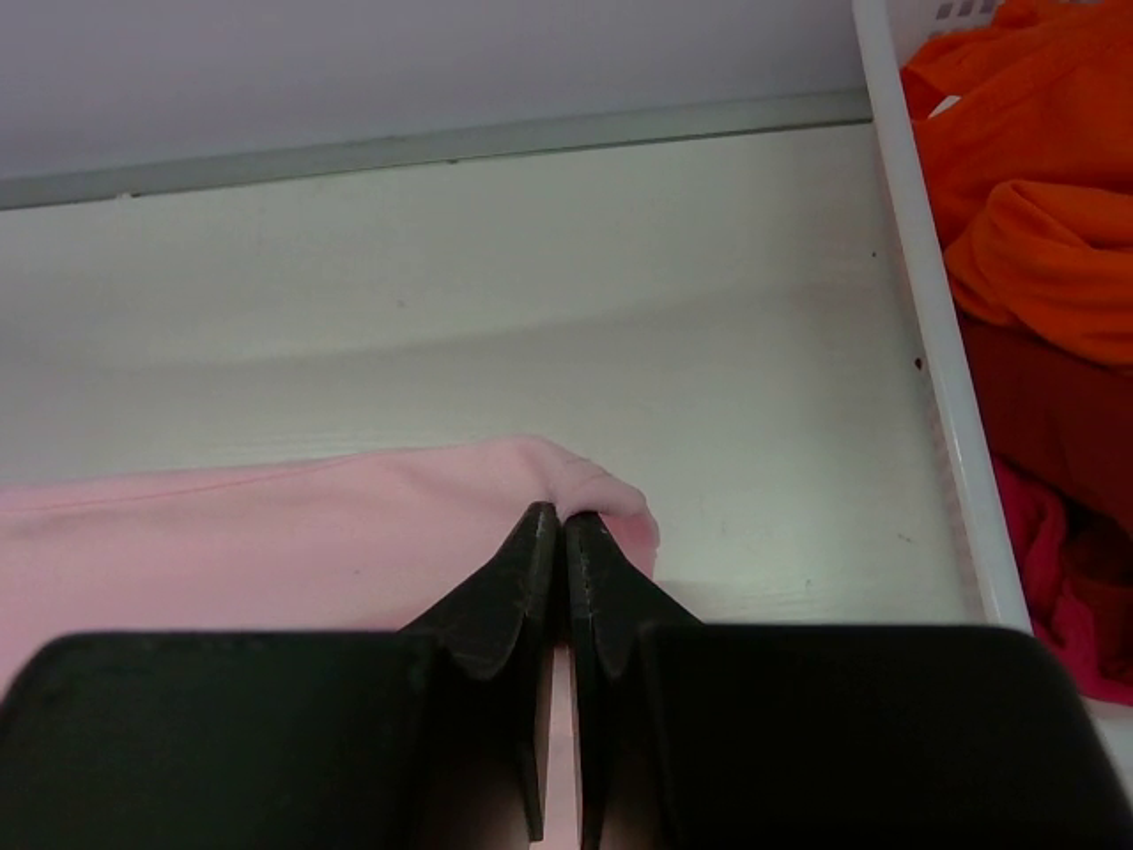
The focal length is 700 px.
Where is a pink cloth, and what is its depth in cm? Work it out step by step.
Position in the image: (1059, 618)
Edges: (1011, 468), (1098, 699)
Size in pixels = sqrt((1098 - 1011)^2 + (699 - 468)^2) = 247 px
Real size ≈ 8.2 cm
Depth = focal length * real size / size in pixels = 700 * 8.2 / 247 = 23.2 cm
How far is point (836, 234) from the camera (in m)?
0.389
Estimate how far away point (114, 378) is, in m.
0.409
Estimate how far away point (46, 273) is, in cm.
43.3
